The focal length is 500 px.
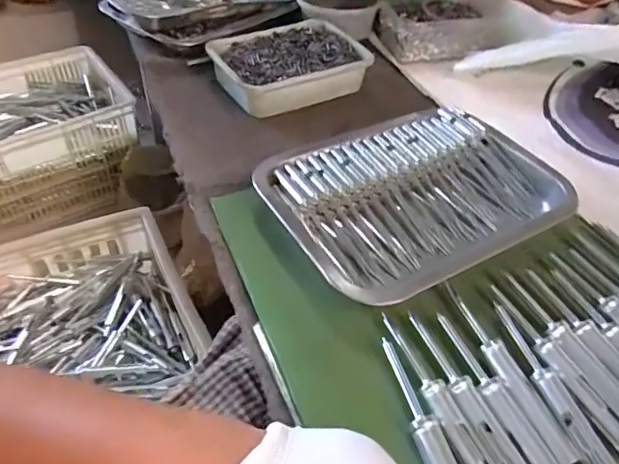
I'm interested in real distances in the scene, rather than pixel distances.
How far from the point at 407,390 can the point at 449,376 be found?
33 mm

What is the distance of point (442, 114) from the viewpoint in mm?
514

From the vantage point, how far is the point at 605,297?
393 mm

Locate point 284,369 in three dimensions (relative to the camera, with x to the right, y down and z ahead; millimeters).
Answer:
(-18, 101, 367)

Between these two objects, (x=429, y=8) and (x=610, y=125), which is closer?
(x=610, y=125)

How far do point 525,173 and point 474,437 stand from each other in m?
0.27

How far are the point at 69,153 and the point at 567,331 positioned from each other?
3.470ft

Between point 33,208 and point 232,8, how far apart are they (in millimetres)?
715

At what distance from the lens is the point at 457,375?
0.34 meters

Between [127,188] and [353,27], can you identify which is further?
[127,188]

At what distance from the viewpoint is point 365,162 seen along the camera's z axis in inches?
18.60

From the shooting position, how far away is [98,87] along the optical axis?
49.48 inches

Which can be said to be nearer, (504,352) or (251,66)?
(504,352)

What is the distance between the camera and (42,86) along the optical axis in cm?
117.3

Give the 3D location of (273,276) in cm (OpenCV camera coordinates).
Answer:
(-3.0, 3.7, 41.3)

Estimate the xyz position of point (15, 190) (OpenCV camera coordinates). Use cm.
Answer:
(-62.1, -8.7, 105.6)

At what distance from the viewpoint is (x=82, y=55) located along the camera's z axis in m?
1.23

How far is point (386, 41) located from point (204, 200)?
403mm

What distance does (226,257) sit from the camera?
430mm

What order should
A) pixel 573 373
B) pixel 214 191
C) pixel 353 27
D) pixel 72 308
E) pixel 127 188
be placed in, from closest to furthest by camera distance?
1. pixel 573 373
2. pixel 214 191
3. pixel 353 27
4. pixel 72 308
5. pixel 127 188

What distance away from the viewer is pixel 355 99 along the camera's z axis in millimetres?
612

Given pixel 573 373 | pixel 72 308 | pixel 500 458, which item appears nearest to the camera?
pixel 500 458

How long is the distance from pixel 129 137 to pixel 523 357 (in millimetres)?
1017
